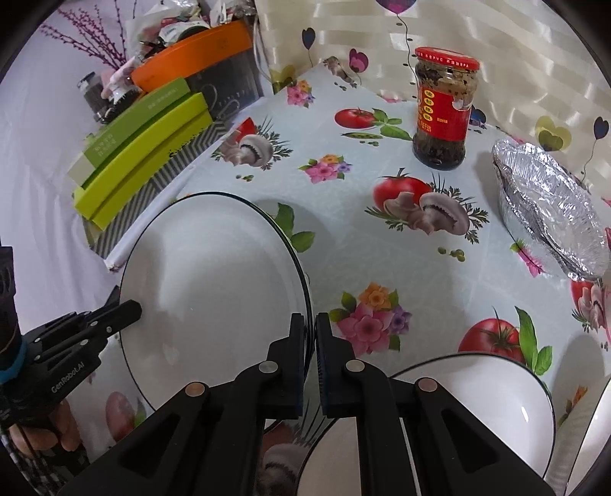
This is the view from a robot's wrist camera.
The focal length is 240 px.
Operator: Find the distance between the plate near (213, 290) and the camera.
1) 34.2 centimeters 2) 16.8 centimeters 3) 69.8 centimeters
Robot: 2
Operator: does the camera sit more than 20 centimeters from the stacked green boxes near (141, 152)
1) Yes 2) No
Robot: 1
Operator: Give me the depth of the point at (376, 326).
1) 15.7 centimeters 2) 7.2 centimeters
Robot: 1
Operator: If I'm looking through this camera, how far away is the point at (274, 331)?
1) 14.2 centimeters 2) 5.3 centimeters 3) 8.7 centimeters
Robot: 1
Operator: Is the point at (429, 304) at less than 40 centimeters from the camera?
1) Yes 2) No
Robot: 1
